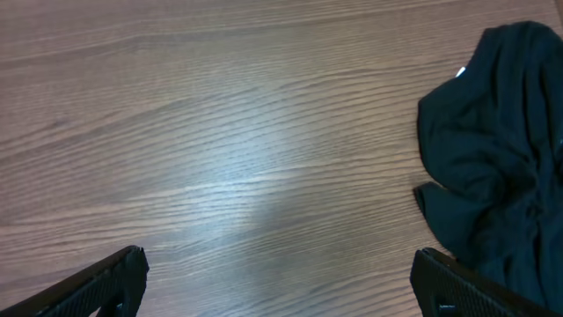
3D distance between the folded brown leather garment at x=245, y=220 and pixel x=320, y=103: not in this picture
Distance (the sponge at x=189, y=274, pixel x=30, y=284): not in the image
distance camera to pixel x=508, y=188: 0.393 metres
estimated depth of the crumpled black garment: 0.402 metres
